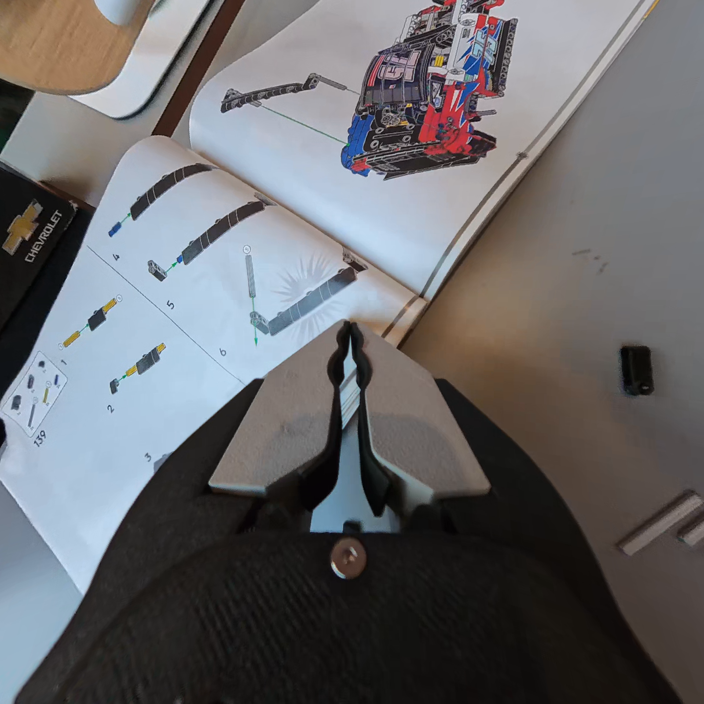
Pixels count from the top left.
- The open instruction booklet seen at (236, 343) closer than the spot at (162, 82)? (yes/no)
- yes
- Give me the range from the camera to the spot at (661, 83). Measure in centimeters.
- about 16 cm
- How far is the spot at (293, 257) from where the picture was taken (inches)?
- about 6 in
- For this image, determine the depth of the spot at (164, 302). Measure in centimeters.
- about 18 cm
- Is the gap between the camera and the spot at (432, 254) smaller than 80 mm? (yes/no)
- no
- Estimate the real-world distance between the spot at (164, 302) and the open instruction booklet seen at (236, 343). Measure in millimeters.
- about 56 mm
